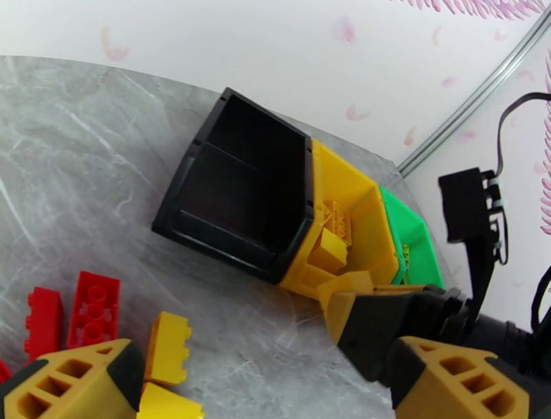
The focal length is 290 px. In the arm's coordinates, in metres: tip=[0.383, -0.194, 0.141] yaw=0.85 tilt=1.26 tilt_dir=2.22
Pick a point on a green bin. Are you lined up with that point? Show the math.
Green bin: at (413, 241)
Spot straight below the gripper: (182, 384)
Offset right in the picture ~ 0.321 m
Offset up in the picture ~ 0.221 m
Picture right, in the arm's axes = (cos(yaw), sin(yaw)) = (cos(0.85), sin(0.85)) = (0.660, 0.751)
Picture up, in the arm's axes = (-sin(yaw), cos(yaw)) = (-0.751, 0.660)
Move = offset right * picture right + offset up * picture up = 0.321 * (0.660, 0.751) + 0.221 * (-0.751, 0.660) = (0.046, 0.387) m
Goal = tip + move = (0.383, -0.194) + (0.046, 0.387) = (0.429, 0.193) m
Distance to move = sqrt(0.046**2 + 0.387**2) = 0.390 m
Lined up (within 0.02 m)? 0.390 >= 0.02, so no
